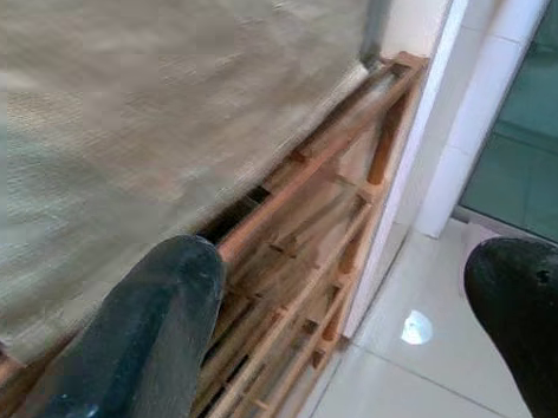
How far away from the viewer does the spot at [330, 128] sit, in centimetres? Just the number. 40.4
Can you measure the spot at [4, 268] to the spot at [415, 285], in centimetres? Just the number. 108.2
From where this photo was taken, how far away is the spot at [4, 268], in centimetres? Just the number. 15.5
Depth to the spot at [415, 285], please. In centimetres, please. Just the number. 113.7
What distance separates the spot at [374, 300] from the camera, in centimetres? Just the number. 108.1
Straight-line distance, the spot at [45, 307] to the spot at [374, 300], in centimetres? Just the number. 97.5
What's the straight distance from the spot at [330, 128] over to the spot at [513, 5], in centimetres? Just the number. 79.9
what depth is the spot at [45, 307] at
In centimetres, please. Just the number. 17.2
